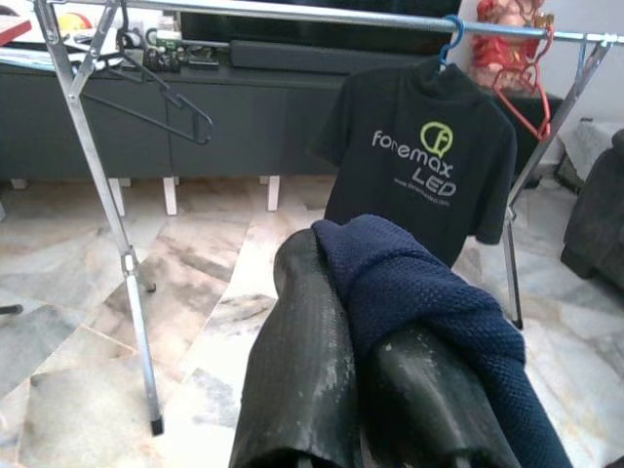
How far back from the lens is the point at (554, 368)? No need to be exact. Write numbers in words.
one hundred eight centimetres

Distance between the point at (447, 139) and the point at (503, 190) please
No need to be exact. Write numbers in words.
fifteen centimetres

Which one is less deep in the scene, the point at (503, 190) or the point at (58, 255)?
the point at (503, 190)

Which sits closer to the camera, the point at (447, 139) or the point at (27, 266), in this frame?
the point at (447, 139)

